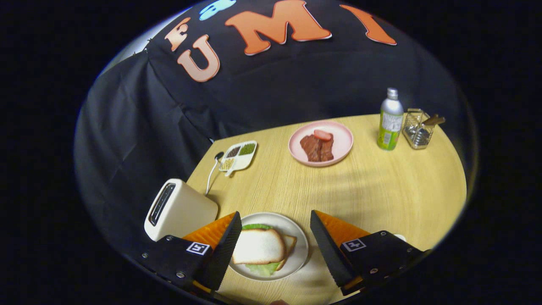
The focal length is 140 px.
- depth order the point at x=251, y=156 vs the point at x=194, y=79 - farther: point at x=194, y=79
- the point at x=330, y=149 depth value (mm): 375
- measured depth of the point at x=271, y=165 (mm): 443
- farther item, the point at x=179, y=133 vs the point at x=272, y=163: point at x=179, y=133
